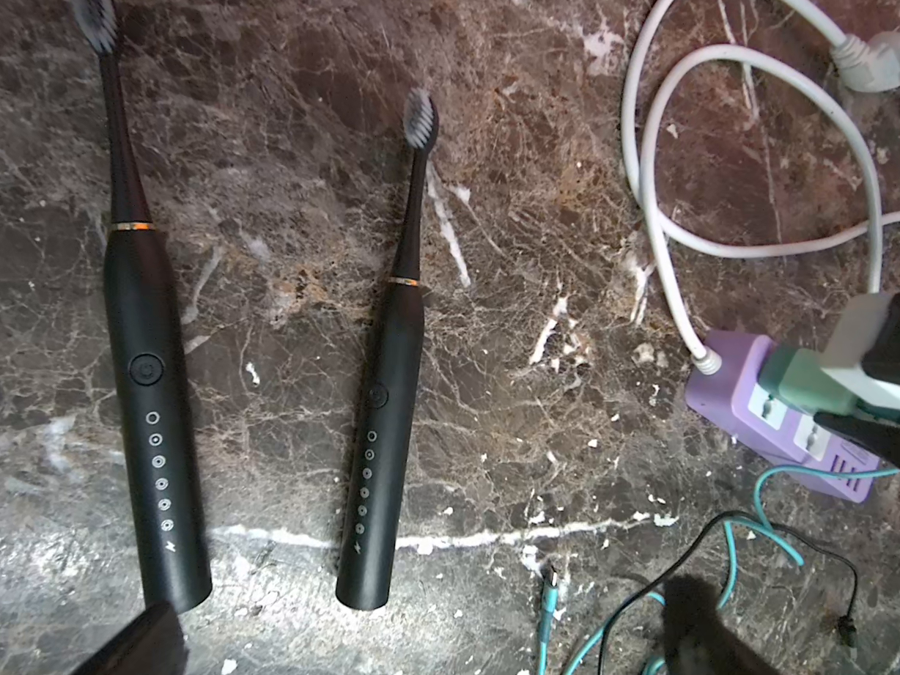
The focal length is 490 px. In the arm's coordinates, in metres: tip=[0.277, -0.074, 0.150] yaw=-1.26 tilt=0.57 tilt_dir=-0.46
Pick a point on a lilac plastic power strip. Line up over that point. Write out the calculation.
Lilac plastic power strip: pixel (750, 407)
Going straight down, the gripper lands at: (297, 447)
Error right in the image ~ 0.254 m
Error up in the image ~ 0.002 m
Image right, in the arm's axes = (cos(yaw), sin(yaw)) = (cos(-1.26), sin(-1.26)) = (0.306, -0.952)
Image up, in the arm's axes = (-sin(yaw), cos(yaw)) = (0.952, 0.306)
Move = error right * image right + error up * image up = 0.254 * (0.306, -0.952) + 0.002 * (0.952, 0.306) = (0.080, -0.241) m
New position = tip + move = (0.277, -0.074) + (0.080, -0.241) = (0.357, -0.315) m
Distance to move = sqrt(0.080**2 + (-0.241)**2) = 0.254 m
Lined up before moving (within 0.02 m)? 0.254 >= 0.02, so no
